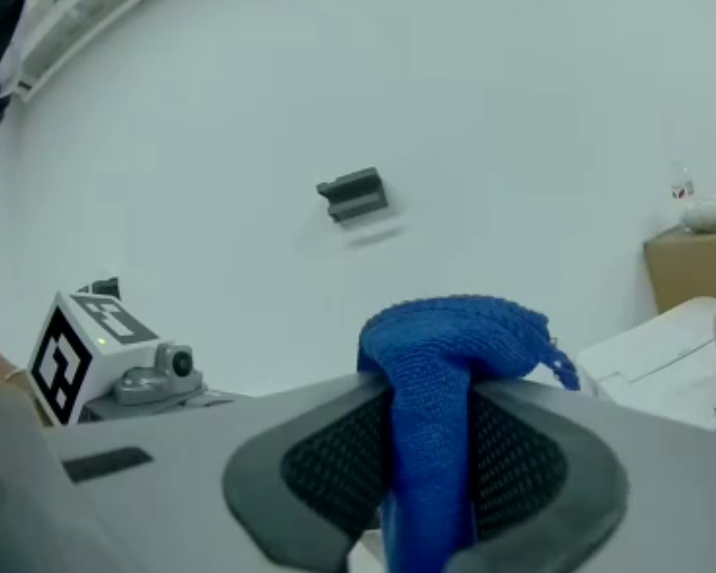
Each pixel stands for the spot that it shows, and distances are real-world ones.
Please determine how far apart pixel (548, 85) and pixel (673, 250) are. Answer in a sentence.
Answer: Taking depth into account, pixel (548, 85) and pixel (673, 250) are 65.5 cm apart.
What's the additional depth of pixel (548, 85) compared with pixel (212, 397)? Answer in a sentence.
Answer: Pixel (548, 85) is more remote from the camera than pixel (212, 397) by 45.4 cm.
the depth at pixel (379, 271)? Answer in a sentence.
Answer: In this image, the depth of pixel (379, 271) is roughly 86.9 cm.
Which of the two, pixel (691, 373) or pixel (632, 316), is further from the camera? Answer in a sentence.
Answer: Between pixel (691, 373) and pixel (632, 316), the one lying at greater depth is pixel (632, 316).
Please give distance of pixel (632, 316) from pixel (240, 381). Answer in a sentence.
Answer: The distance separating pixel (632, 316) and pixel (240, 381) is roughly 130.2 cm.
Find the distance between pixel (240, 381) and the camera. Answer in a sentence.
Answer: From the viewpoint of this photo, pixel (240, 381) is 103.0 cm away.
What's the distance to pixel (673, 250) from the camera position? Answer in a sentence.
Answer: Seen from the camera, pixel (673, 250) lies at a depth of 50.8 cm.
